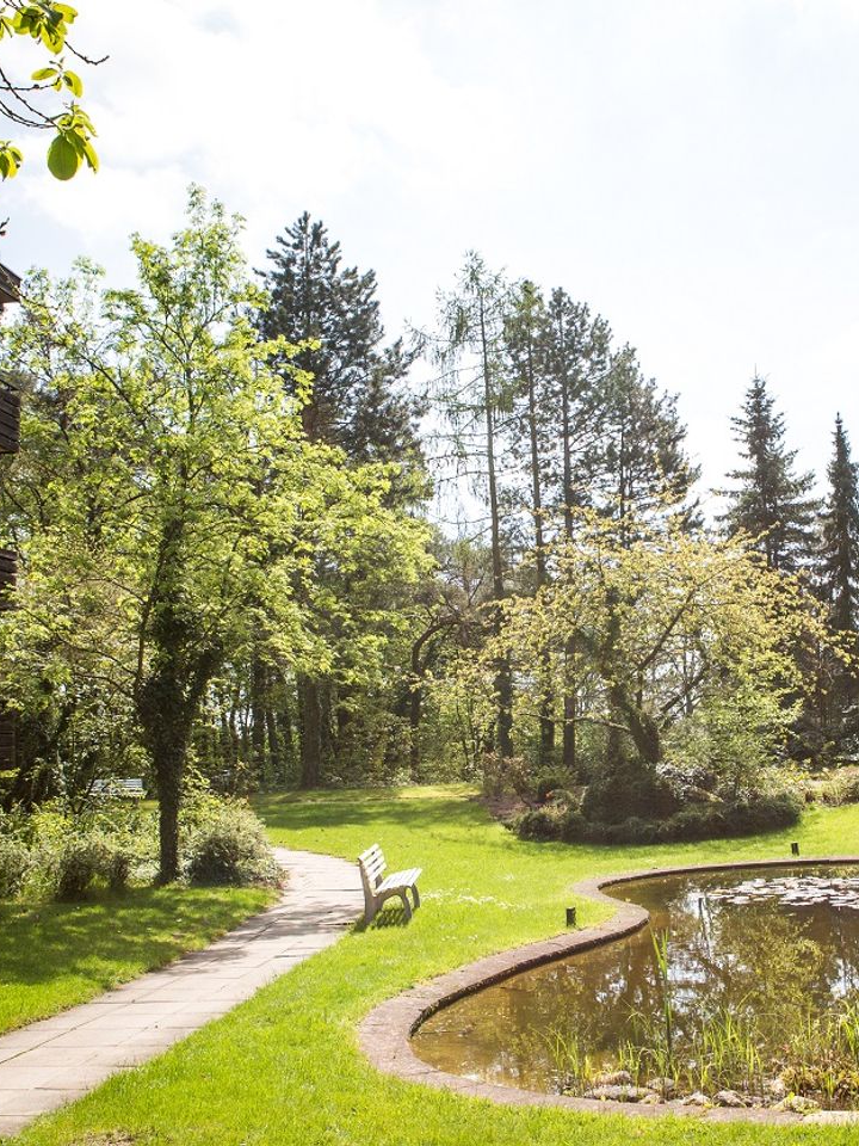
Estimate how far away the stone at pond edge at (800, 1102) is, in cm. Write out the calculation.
Endpoints: (781, 1099), (820, 1109)
True size ≈ 22.2 cm
Size in pixels = √((820 − 781)² + (1109 − 1099)²) = 40 px
Focal length ≈ 970 px
Depth = focal length × true size ÷ size in pixels = 970 × 22.2 ÷ 40 = 538.4 cm
